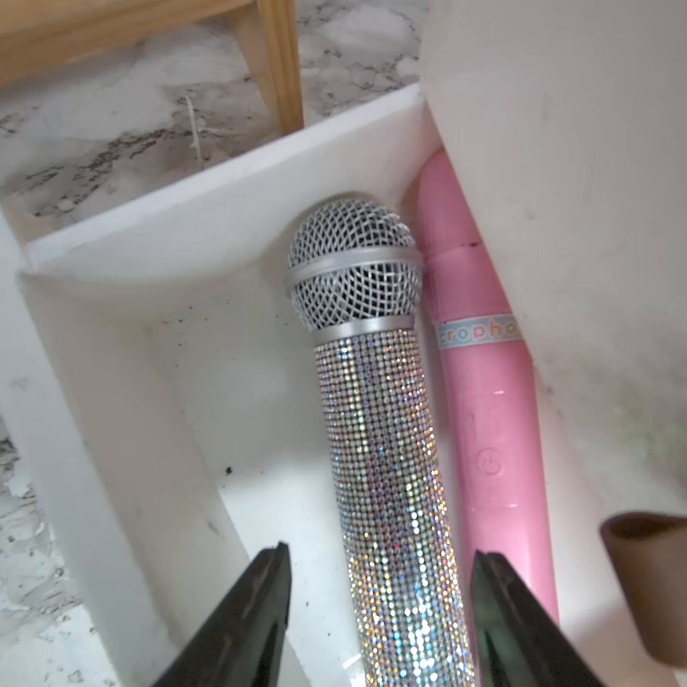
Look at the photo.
Input: Is the fingertip distance to the silver glitter-covered microphone at x=356, y=261 shorter than 0.19 metres?
Output: Yes.
Input: left or right of the gripper, the pink toy microphone at x=486, y=356? Use a full sentence.
Output: The pink toy microphone at x=486, y=356 is positioned to the gripper's right.
Input: how far forward must the claw go to be level with the pink toy microphone at x=486, y=356
Round it. Use a full sentence.
Output: Counting only the direction the gripper points, the pink toy microphone at x=486, y=356 is ahead of the jaw tips by 0.06 metres.
Input: In the picture from the camera on the wrist, what's the up/down difference between the pink toy microphone at x=486, y=356 and the gripper's direction line? Round it. Use a full sentence.
Output: Aligning the fingers with the pink toy microphone at x=486, y=356, as seen in the wrist camera, takes a vertical move of 0.02 metres up.
